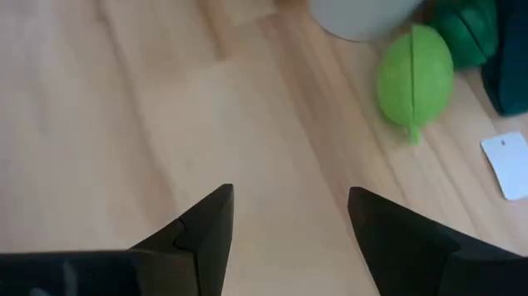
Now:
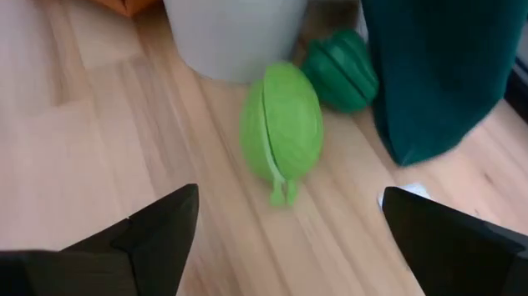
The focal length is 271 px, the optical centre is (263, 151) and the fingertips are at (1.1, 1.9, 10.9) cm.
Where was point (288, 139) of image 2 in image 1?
[427, 93]
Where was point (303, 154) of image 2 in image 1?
[435, 105]
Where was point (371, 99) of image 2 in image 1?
[487, 57]
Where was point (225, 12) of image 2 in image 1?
out of view
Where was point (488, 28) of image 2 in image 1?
out of view
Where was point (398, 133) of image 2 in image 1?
[507, 87]
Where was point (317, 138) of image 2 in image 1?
[447, 91]
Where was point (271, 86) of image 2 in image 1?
[418, 45]
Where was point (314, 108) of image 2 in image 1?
[448, 64]
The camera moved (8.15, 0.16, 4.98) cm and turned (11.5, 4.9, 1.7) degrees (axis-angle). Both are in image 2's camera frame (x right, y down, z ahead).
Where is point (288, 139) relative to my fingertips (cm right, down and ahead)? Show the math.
In image 1: (427, 93)
Lens distortion: small
With the camera's turn undone = (427, 93) rotated by (-11.5, -4.9, -1.7) degrees = (393, 145)
Disparity in x = 393 - 288 = 105 px
Pixels from centre = 393 - 263 = 130 px
Depth = (focal length * move right - pixels from centre * move ahead) / disparity = (271 * 8.15 - 130 * 4.98) / 105 = (2208.65 - 647.4) / 105 = 1561.25 / 105 = 14.9 cm
Right of the camera = (x - centre x) * depth / focal length = (288 - 263) * 14.9 / 271 = 1.4 cm
Down from the camera = (y - centre y) * depth / focal length = (139 - 151) * 14.9 / 271 = -0.7 cm
From the fingertips = (right, down, depth) - fingertips = (1.4, -0.7, 14.9) - (1.1, 1.9, 10.9) = (0.3, -2.6, 4.0) cm
Between the fingers? no
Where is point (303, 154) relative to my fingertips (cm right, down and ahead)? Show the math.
In image 1: (435, 105)
Lens distortion: small
With the camera's turn undone = (435, 105) rotated by (-11.5, -4.9, -1.7) degrees = (401, 156)
Disparity in x = 401 - 303 = 98 px
Pixels from centre = 401 - 263 = 138 px
Depth = (focal length * move right - pixels from centre * move ahead) / disparity = (271 * 8.15 - 138 * 4.98) / 98 = (2208.65 - 687.24) / 98 = 1521.41 / 98 = 15.5 cm
Right of the camera = (x - centre x) * depth / focal length = (303 - 263) * 15.5 / 271 = 2.3 cm
Down from the camera = (y - centre y) * depth / focal length = (154 - 151) * 15.5 / 271 = 0.2 cm
From the fingertips = (right, down, depth) - fingertips = (2.3, 0.2, 15.5) - (1.1, 1.9, 10.9) = (1.2, -1.7, 4.6) cm
Between the fingers? no
